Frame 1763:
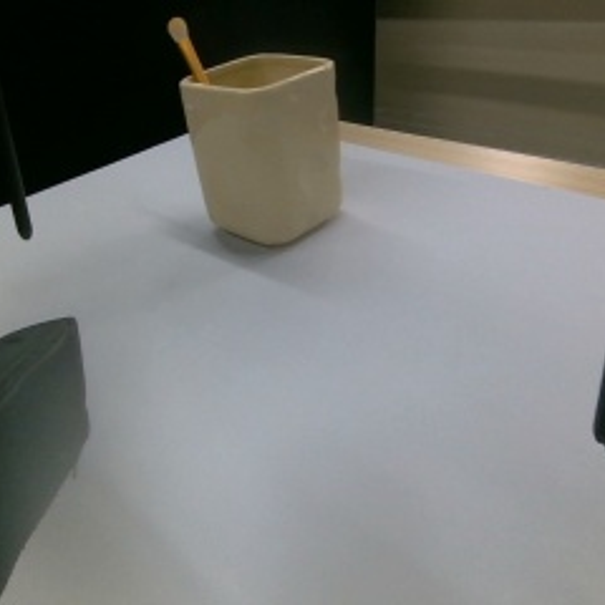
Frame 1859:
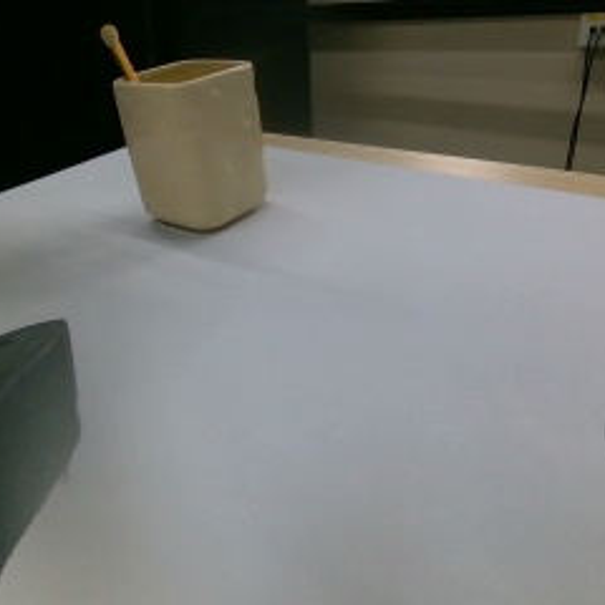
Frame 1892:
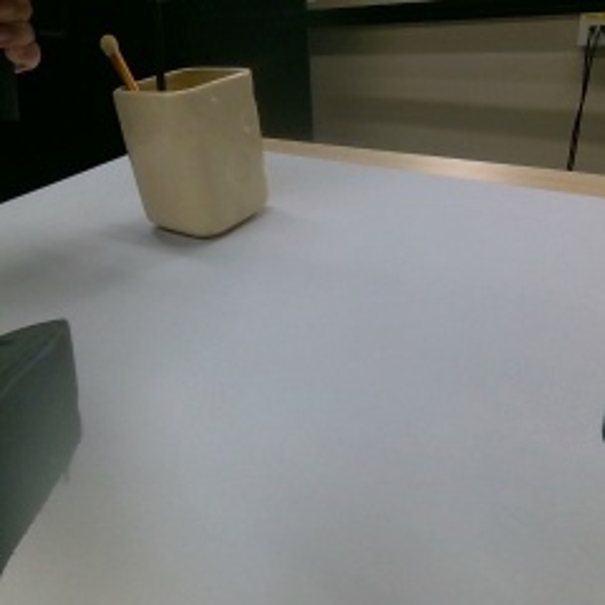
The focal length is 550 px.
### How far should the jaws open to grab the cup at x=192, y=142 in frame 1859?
3.8 inches

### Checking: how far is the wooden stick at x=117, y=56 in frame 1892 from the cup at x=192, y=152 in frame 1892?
3.8 inches

